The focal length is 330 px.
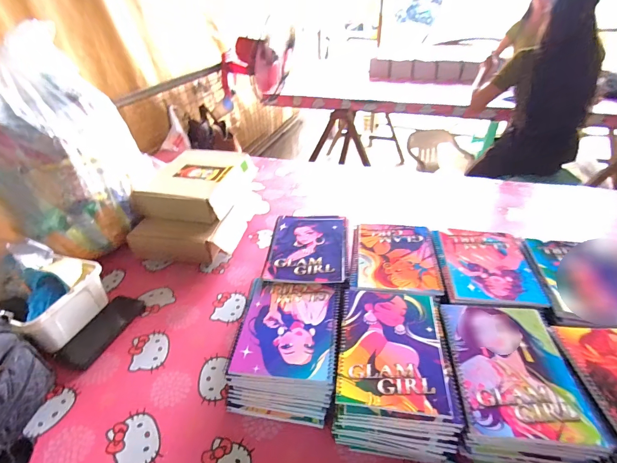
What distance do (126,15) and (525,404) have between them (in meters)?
1.71

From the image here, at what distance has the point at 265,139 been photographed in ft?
7.58

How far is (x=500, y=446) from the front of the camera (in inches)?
17.40

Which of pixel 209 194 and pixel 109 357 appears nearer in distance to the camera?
pixel 109 357

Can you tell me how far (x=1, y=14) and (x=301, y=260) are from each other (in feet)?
3.78

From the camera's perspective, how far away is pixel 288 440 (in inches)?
19.44

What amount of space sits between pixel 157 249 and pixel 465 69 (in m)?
2.30

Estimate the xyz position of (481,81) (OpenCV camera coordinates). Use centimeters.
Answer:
(88.3, -76.7, 169.4)

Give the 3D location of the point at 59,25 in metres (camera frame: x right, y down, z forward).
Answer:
(-0.824, -0.682, 1.096)

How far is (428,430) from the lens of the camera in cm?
42.0

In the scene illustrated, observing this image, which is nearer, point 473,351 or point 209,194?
point 473,351

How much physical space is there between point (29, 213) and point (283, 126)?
1930mm

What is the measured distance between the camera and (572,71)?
4.657 ft

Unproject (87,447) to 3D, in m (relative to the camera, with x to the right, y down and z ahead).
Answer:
(-0.329, 0.322, 0.493)

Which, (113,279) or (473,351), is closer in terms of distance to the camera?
(473,351)

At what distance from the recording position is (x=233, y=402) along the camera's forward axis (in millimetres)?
519

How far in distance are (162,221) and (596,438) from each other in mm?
879

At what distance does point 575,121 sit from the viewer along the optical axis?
1.54m

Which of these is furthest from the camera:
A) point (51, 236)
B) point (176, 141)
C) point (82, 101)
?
point (176, 141)

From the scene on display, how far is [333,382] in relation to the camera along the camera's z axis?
45.7 centimetres

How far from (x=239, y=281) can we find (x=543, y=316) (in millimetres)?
585

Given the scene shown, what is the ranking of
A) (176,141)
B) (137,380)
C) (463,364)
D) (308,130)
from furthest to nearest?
(308,130) > (176,141) > (137,380) > (463,364)

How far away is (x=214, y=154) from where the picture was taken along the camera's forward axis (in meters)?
0.99
